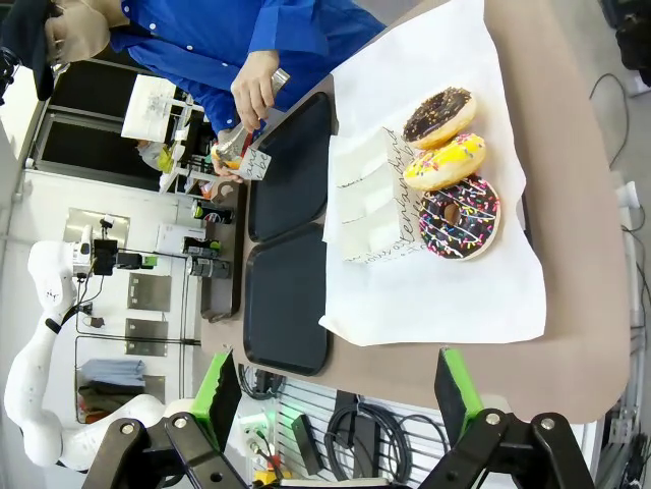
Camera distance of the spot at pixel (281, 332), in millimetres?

682 mm

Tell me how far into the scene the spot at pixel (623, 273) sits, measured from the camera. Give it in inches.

9.4 in

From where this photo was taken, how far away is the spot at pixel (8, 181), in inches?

89.7 in

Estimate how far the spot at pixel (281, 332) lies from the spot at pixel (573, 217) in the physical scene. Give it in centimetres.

53.2 cm

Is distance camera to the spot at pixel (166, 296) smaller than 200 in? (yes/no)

yes

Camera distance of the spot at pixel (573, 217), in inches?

11.2 in

